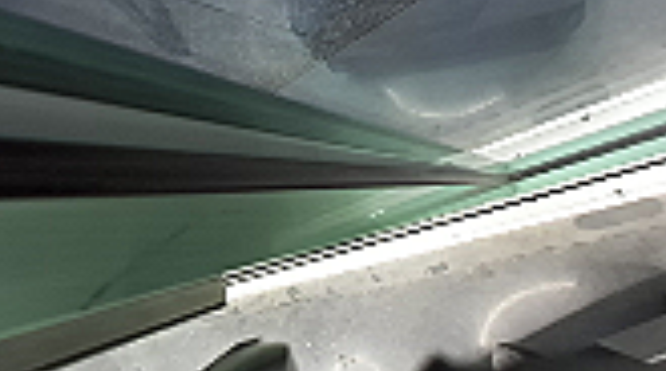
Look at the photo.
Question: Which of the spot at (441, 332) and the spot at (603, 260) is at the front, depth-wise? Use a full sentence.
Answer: For the spot at (441, 332) versus the spot at (603, 260), closer to the camera is the spot at (603, 260).

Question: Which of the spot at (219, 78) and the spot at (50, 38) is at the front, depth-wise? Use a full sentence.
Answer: For the spot at (219, 78) versus the spot at (50, 38), closer to the camera is the spot at (50, 38).

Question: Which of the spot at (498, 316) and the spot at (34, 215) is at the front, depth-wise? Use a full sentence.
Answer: For the spot at (498, 316) versus the spot at (34, 215), closer to the camera is the spot at (34, 215).

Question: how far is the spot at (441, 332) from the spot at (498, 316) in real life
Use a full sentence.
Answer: Measured point to point, the spot at (498, 316) and the spot at (441, 332) are 16 cm apart.

